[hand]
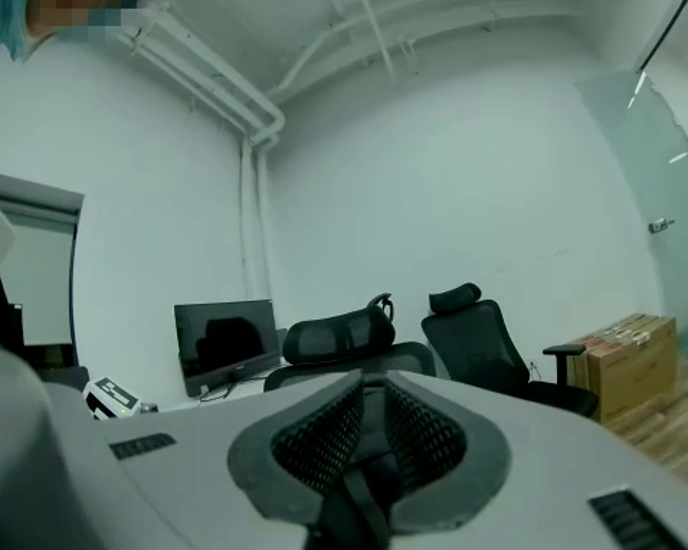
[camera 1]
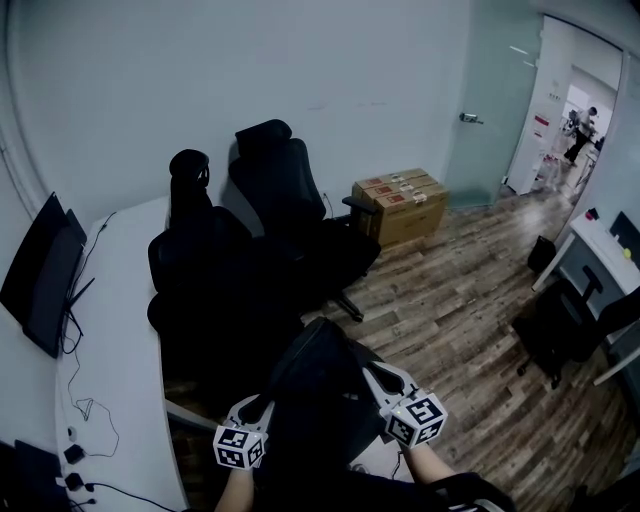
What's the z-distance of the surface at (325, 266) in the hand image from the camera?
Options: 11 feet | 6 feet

6 feet

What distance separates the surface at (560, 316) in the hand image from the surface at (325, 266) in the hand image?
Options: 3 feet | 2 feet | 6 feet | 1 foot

6 feet

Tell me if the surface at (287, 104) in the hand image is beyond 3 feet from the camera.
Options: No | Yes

Yes

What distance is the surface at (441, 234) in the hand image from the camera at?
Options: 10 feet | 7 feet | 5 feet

5 feet

